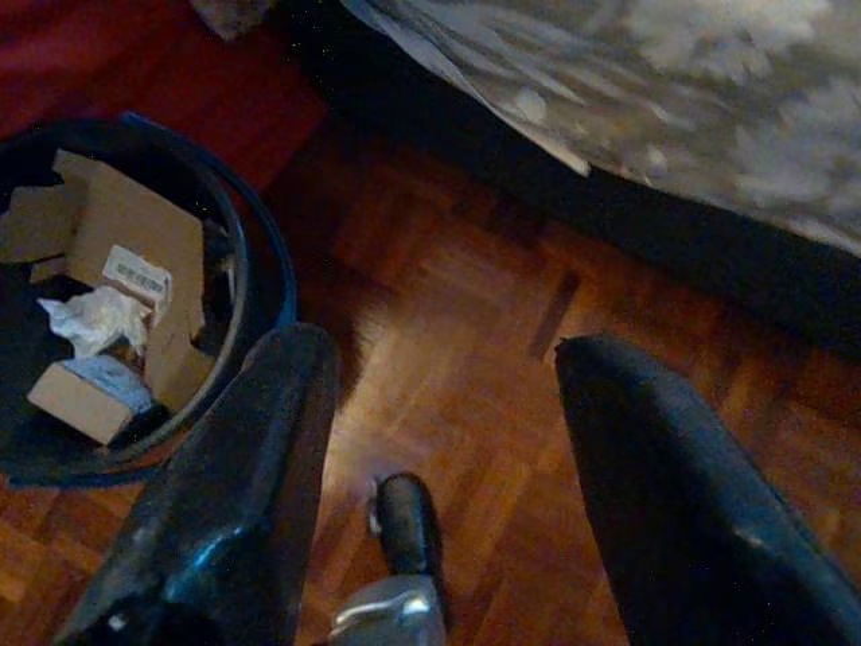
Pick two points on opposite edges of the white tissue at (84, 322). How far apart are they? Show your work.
Physical size ≈ 9.8 cm
Endpoints: (50, 324), (141, 319)
Size in the image = √((141 - 50)² + (324 - 319)²) = 91 px
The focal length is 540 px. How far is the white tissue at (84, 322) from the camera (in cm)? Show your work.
Depth = focal length × physical size / size in the image = 540 × 9.8 / 91 = 58.2 cm
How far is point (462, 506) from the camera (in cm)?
68.5
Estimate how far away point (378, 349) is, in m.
0.72
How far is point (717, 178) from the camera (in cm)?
46.3
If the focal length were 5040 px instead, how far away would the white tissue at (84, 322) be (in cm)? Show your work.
Depth = focal length × physical size / size in the image = 5040 × 9.8 / 91 = 542.8 cm
